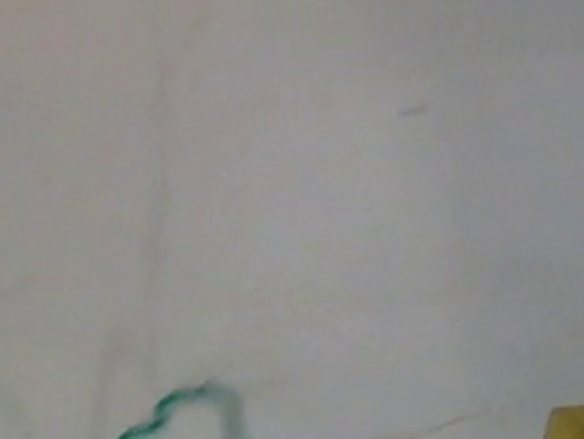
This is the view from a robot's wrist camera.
### how far is point column 98, row 93 from point column 236, row 401 in real life
Answer in cm.
12.8 centimetres.

### how far is point column 476, row 306 from point column 71, row 354 in real life
Answer in cm.
15.9 centimetres.

### how far is point column 535, row 1 from point column 75, row 37 in real life
Answer in cm.
18.4 centimetres.

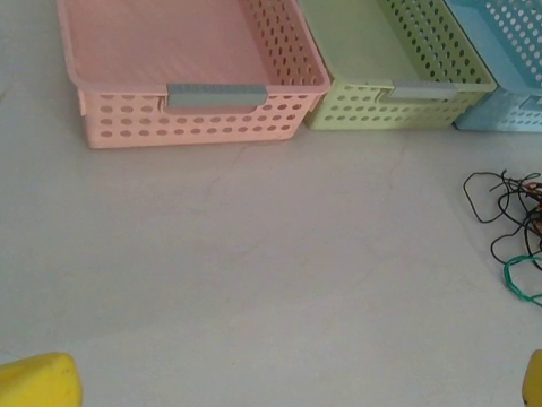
### how far is point column 385, row 215 from point column 491, row 231 in real life
Answer in cm.
13.1 centimetres.

### how far is point column 185, row 256 from point column 424, row 7 in real life
Answer in cm.
44.8 centimetres.

### how far is point column 527, row 178 from point column 32, row 379 in real life
Answer in cm.
57.9 centimetres.

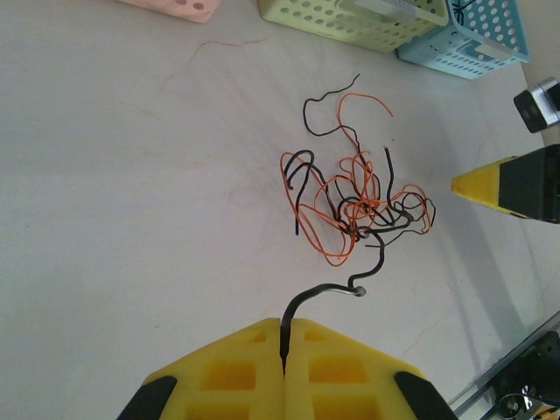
### how far is point column 198, row 405 from point column 118, row 37 in real life
Answer in cm.
28.5 centimetres.

### how far is point column 355, row 75 from point column 270, row 153 in real life
Answer in cm.
16.9 centimetres.

### how far is point column 322, row 275 from point column 398, row 93 in real life
Answer in cm.
27.1 centimetres.

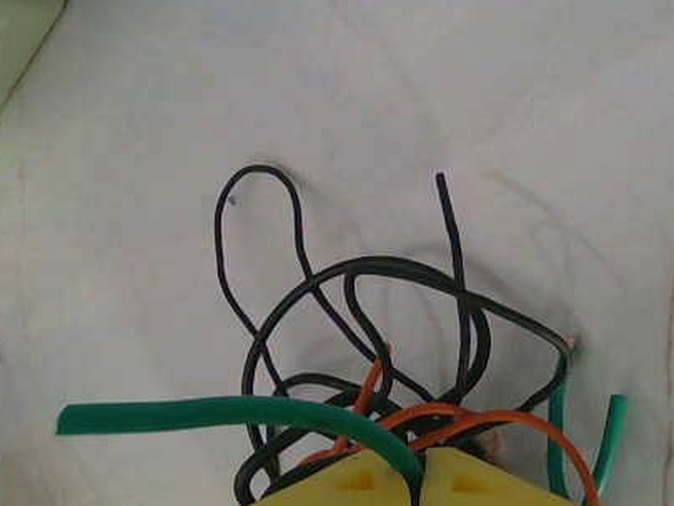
### how far is point column 598, row 253 from point column 450, row 463 in real life
Answer in cm.
5.3 centimetres.

### how far is point column 152, row 165 from point column 70, row 138 in real life
Answer in cm.
5.2 centimetres.

### how far is point column 503, row 222 from point column 455, row 97 in real life
Answer in cm.
2.7 centimetres.

